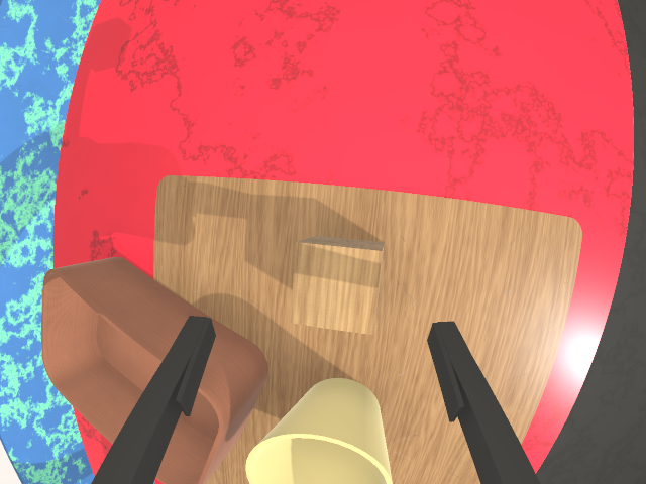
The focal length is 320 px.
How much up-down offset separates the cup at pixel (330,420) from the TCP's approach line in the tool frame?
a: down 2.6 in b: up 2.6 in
a
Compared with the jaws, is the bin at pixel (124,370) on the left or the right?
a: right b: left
b
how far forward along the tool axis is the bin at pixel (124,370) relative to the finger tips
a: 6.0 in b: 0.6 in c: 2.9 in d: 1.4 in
c
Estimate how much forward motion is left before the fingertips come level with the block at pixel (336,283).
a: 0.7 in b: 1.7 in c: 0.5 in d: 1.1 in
b
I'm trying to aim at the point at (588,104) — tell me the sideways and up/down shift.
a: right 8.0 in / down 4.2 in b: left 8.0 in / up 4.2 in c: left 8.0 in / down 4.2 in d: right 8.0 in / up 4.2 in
d
